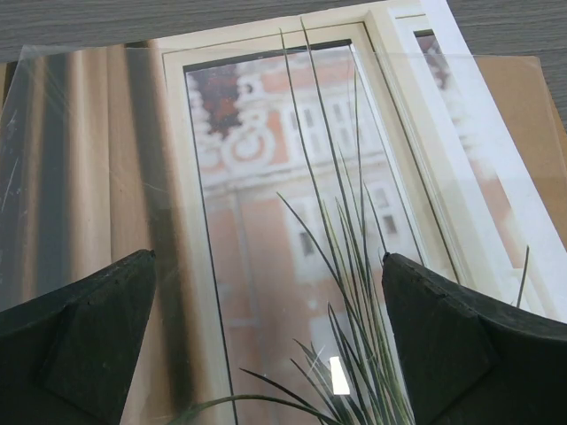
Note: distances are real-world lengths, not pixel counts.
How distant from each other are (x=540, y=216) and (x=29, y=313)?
0.710 feet

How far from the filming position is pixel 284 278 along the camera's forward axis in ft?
0.588

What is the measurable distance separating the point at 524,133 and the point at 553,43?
7.4 centimetres

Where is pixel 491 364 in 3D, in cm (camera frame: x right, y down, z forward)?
(4.2, 3.1, 7.7)

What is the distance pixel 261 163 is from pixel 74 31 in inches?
6.01

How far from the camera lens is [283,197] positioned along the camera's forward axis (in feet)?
0.636

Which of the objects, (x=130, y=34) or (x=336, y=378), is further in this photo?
(x=130, y=34)

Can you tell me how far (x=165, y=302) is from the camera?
0.175m

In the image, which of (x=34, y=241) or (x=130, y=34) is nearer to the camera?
(x=34, y=241)

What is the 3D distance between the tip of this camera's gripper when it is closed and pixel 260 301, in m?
0.035

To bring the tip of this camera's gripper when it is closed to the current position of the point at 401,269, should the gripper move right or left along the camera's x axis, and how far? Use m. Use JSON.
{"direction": "right", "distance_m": 0.046}

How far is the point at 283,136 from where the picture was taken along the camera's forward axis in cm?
20.6

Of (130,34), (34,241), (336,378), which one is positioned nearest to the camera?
(336,378)

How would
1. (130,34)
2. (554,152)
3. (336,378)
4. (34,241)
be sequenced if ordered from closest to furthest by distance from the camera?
1. (336,378)
2. (34,241)
3. (554,152)
4. (130,34)

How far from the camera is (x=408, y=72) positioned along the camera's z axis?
8.76 inches

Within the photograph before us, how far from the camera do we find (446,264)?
0.599 ft

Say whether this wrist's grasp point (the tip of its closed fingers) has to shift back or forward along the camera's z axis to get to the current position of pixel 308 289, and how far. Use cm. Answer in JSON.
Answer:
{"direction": "forward", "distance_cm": 2.9}

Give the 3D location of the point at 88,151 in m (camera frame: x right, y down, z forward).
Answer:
(-0.104, -0.032, 0.201)

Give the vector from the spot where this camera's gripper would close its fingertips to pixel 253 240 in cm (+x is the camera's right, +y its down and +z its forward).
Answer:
(-0.9, -0.5, 3.6)

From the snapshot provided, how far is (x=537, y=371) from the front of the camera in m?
0.064

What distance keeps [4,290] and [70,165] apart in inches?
2.71

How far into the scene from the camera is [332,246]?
18.5cm

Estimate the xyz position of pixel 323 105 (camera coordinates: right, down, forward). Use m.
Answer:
(0.022, -0.059, 0.213)

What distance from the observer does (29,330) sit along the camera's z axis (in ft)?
0.242

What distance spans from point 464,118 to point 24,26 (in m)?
0.273

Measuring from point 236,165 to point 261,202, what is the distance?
2.5 cm
